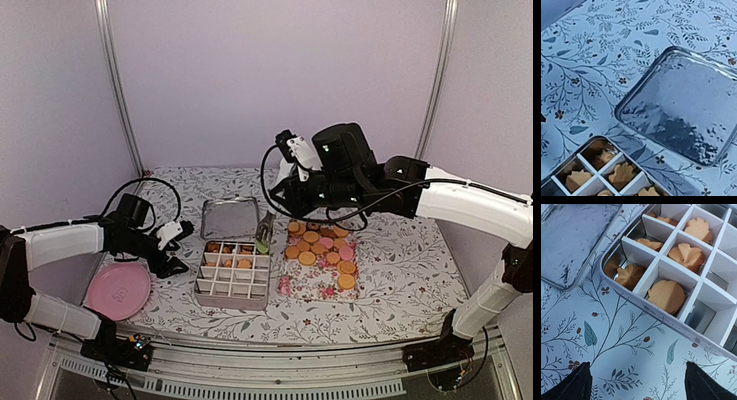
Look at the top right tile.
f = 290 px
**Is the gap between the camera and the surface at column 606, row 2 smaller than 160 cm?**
yes

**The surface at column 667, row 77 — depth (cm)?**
around 50.9 cm

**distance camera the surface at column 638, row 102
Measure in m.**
around 0.486 m

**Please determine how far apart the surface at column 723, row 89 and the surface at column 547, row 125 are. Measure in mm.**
around 305 mm

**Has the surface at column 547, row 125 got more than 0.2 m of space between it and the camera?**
yes

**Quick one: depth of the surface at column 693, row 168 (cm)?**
around 40.7 cm

